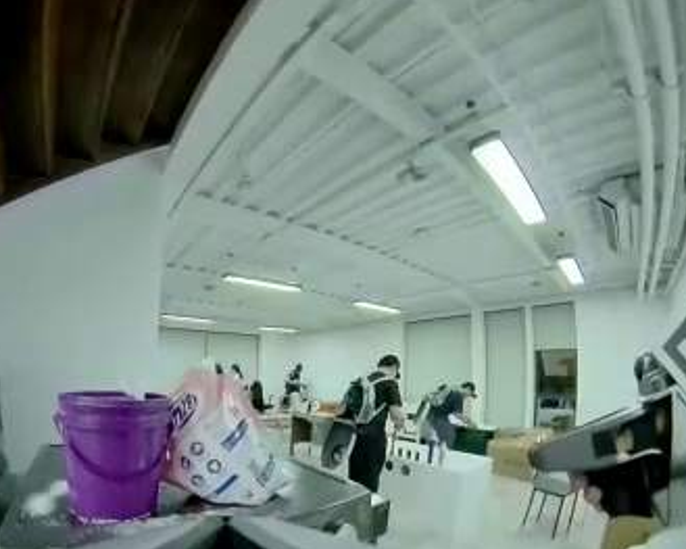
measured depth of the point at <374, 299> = 5.5 meters
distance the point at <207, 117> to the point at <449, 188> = 1.9 meters
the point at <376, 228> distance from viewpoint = 3.4 meters
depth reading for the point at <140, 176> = 1.6 meters
